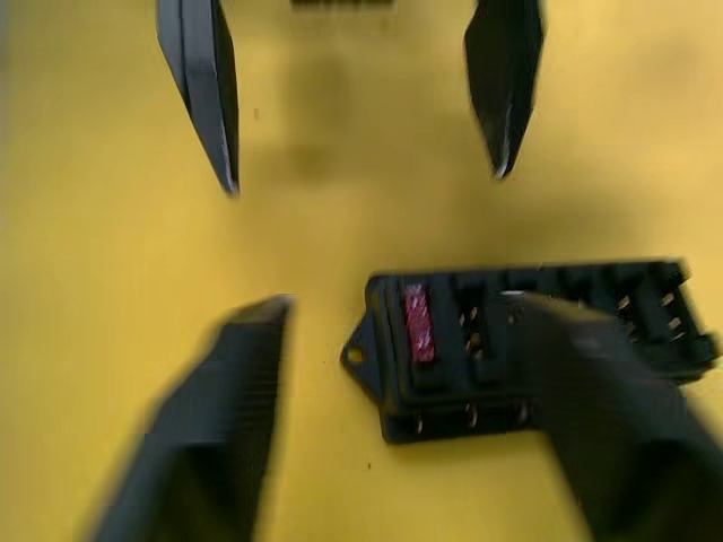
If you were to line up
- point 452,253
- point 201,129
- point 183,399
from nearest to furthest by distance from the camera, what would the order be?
1. point 183,399
2. point 201,129
3. point 452,253

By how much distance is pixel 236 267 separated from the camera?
13.9cm

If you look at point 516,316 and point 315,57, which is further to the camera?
point 315,57

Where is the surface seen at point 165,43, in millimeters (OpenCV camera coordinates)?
(-48, -55, 107)

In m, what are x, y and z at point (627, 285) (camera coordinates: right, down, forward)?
(0.082, 0.005, 0.136)

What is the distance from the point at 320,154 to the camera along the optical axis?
16.4 centimetres

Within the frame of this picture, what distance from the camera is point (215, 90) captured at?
11.0 centimetres

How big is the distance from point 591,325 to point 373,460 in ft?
0.235

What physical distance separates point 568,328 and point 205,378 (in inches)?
2.45

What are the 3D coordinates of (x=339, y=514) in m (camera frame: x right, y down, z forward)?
(-0.006, 0.061, 0.109)

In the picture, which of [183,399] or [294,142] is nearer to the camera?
[183,399]

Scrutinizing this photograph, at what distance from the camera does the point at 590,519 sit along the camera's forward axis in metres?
0.076

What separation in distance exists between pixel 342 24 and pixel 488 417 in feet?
0.553

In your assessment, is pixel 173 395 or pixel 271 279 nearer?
pixel 173 395

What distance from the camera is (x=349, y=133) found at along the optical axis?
6.65 inches

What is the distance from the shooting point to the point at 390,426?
12.2 cm

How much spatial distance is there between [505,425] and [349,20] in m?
0.173

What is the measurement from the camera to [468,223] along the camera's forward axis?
15.7 centimetres

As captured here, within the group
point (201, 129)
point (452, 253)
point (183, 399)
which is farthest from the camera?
point (452, 253)

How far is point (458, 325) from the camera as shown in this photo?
12.5cm

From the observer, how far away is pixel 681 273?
13.7 cm

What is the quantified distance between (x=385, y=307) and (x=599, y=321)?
0.062 metres

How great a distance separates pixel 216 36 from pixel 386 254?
0.264 ft
